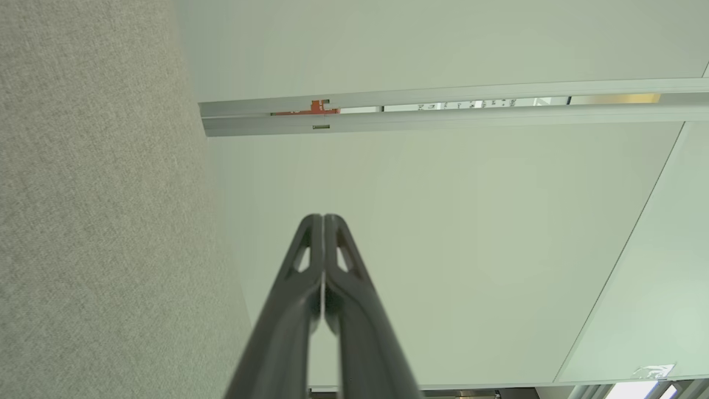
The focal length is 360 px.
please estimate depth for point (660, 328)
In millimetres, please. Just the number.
1062
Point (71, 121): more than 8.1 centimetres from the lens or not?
yes
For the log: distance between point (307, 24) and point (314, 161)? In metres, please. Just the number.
0.263
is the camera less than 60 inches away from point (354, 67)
yes
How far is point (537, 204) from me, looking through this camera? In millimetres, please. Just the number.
827
